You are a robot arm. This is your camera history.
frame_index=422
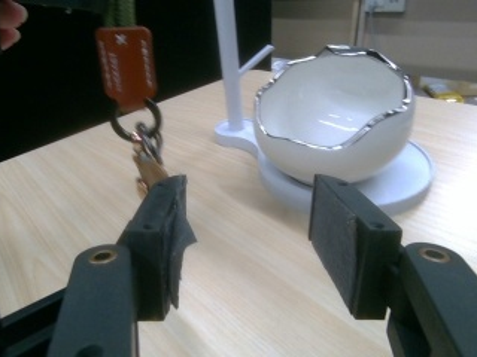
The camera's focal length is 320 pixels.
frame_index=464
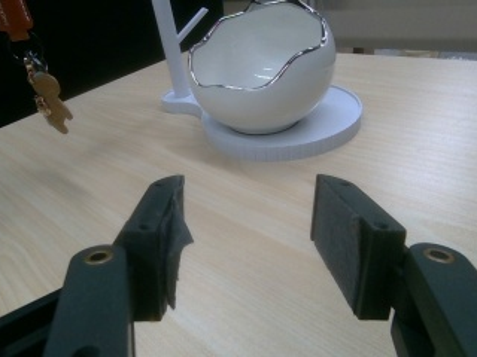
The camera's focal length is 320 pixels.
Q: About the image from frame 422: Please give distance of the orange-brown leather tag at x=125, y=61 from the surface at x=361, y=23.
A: About 1.613 m
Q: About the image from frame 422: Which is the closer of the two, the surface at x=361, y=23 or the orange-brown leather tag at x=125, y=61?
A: The orange-brown leather tag at x=125, y=61
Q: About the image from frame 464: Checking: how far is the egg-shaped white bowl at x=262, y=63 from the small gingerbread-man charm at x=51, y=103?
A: About 0.208 m
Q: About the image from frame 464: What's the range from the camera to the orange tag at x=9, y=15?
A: About 0.226 m
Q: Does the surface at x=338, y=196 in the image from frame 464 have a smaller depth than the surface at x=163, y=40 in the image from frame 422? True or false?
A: True
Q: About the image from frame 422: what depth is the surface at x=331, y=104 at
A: About 0.331 m
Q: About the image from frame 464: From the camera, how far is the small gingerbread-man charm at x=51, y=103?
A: About 0.266 m
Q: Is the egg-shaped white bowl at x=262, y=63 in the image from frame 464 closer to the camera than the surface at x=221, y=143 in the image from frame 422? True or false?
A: True
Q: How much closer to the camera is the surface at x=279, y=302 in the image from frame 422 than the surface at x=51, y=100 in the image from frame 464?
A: 0.049 m
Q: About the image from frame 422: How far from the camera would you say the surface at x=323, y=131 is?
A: About 0.330 m
